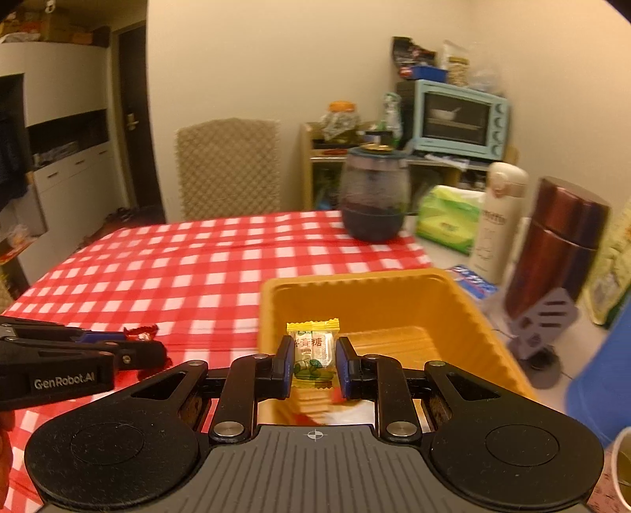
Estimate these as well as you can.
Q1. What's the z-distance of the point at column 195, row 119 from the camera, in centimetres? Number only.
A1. 116.5

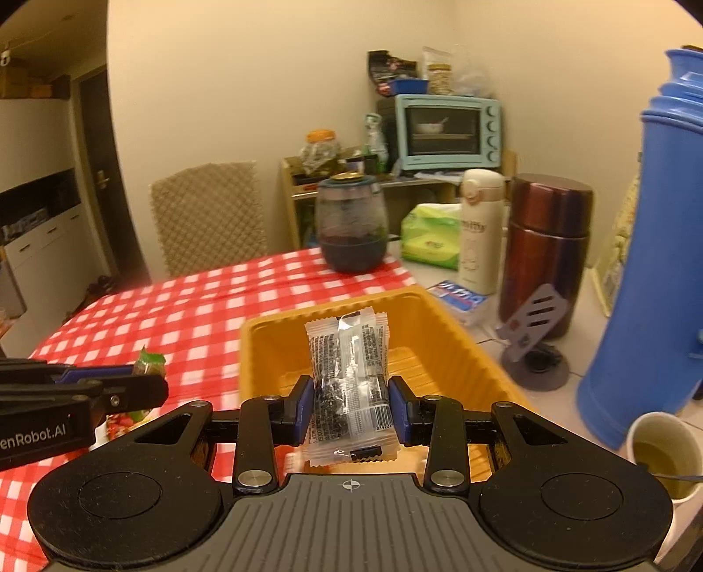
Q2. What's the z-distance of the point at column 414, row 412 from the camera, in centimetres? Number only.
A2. 9.6

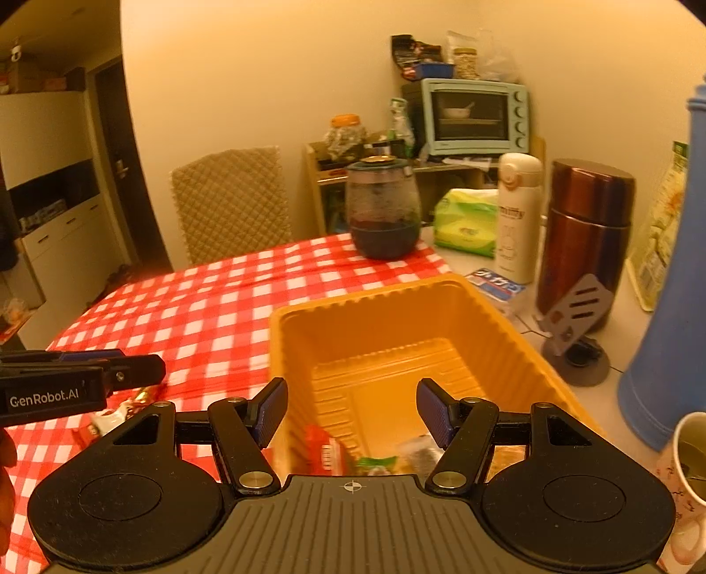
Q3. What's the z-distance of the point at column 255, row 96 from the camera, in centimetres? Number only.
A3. 112.0

